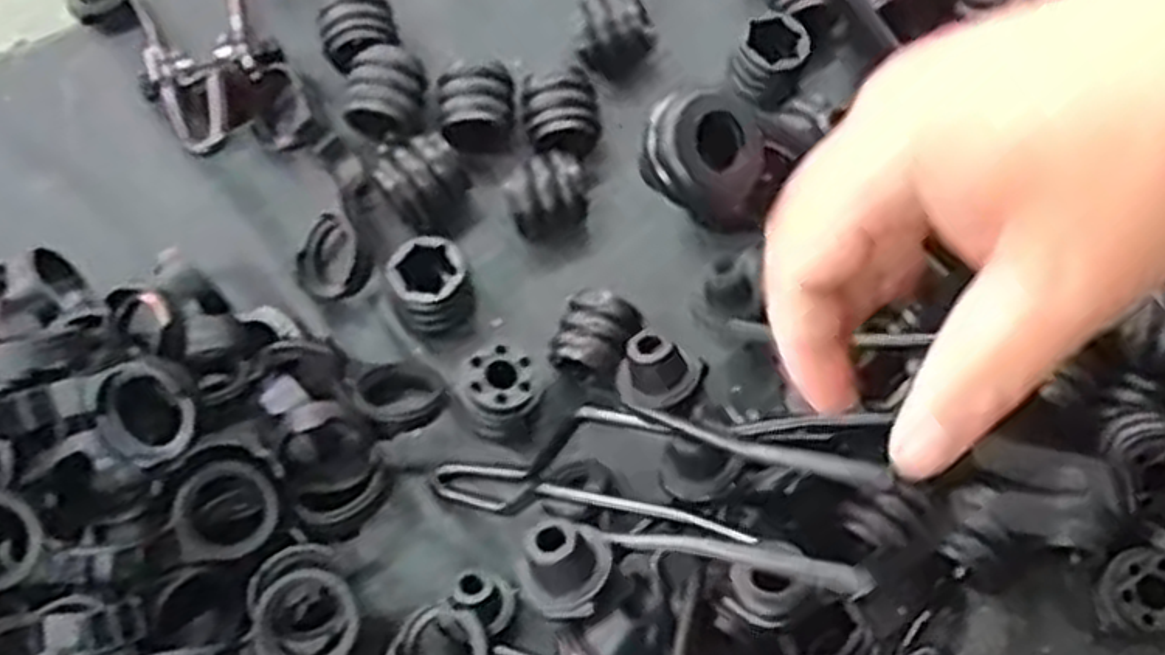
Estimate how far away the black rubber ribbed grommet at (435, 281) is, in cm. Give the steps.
Endpoints: (429, 235), (429, 338)
Real size ≈ 4.9 cm
Size in the image = 338 - 235 = 103 px
Focal length ≈ 1090 px
Distance from the camera = focal length * real size / size in the image = 1090 * 4.9 / 103 = 51.9 cm
